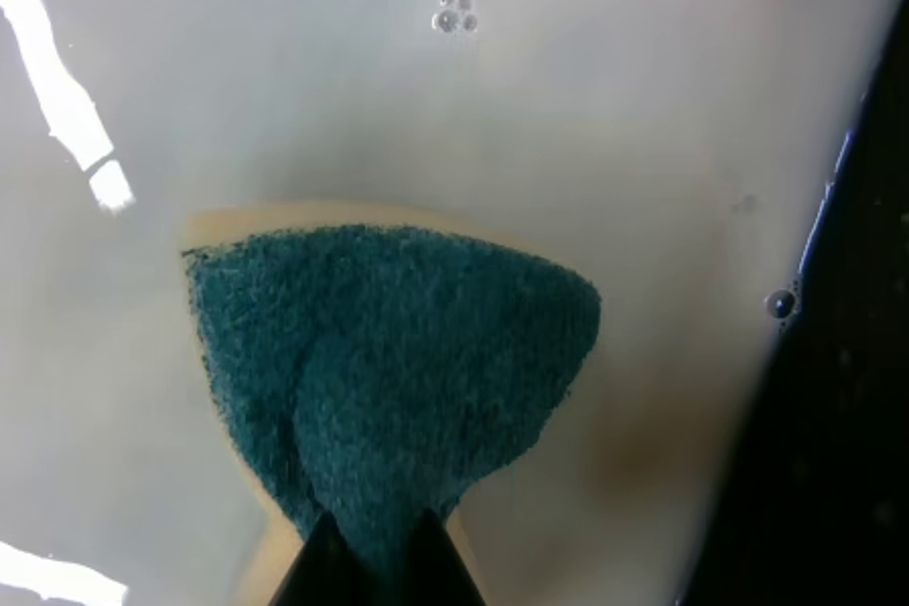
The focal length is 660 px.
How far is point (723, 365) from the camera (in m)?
0.128
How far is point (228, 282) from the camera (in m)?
0.099
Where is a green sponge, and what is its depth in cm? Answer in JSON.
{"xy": [396, 337], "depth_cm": 9.8}
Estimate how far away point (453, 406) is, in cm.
10.0
